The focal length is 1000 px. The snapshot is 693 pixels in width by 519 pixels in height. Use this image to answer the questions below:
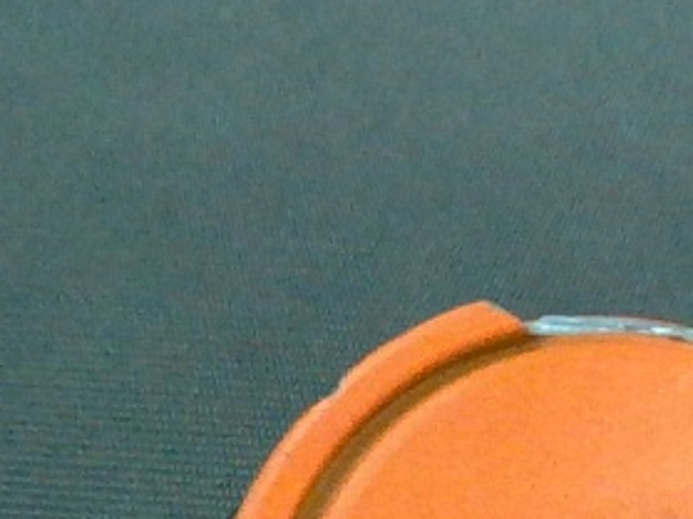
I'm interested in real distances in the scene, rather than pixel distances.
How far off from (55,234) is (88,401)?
6.1cm

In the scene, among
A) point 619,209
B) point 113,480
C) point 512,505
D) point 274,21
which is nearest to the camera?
point 512,505

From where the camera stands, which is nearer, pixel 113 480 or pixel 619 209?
pixel 113 480

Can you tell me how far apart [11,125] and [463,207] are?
14.6 centimetres

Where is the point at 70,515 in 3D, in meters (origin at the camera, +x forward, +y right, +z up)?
(0.219, -0.060, -0.056)

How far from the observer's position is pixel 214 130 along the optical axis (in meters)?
0.311

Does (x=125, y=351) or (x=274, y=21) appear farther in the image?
(x=274, y=21)

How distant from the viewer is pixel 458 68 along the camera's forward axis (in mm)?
328

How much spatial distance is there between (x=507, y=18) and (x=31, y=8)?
0.564 ft

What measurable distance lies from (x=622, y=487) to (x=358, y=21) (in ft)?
1.004

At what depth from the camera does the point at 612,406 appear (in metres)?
0.066

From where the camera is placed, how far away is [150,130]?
0.312 m

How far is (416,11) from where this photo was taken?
355 mm

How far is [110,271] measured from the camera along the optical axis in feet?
0.886

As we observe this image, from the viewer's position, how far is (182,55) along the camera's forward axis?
0.341 meters

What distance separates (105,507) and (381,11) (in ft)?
0.682

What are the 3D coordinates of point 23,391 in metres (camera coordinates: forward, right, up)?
(0.244, -0.077, -0.032)

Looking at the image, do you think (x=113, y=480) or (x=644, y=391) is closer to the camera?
(x=644, y=391)

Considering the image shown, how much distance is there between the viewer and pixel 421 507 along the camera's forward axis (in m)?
0.064

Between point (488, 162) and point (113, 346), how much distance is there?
12.0 centimetres

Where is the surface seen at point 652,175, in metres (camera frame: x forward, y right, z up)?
(0.287, 0.089, 0.025)

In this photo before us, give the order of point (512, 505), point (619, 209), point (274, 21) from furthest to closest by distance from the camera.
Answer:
point (274, 21) > point (619, 209) > point (512, 505)

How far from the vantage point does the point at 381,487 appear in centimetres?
6.5
